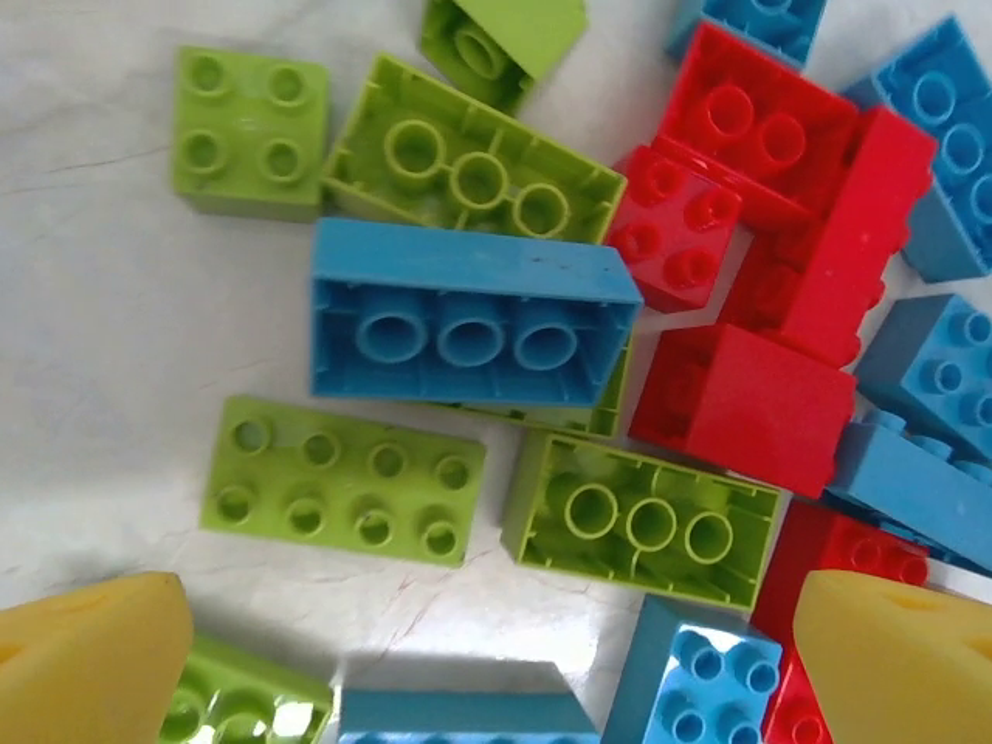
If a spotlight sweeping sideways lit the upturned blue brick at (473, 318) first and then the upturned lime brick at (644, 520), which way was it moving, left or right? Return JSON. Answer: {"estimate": "right"}
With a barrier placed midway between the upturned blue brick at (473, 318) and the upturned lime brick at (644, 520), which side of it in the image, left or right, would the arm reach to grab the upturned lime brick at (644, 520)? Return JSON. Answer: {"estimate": "right"}
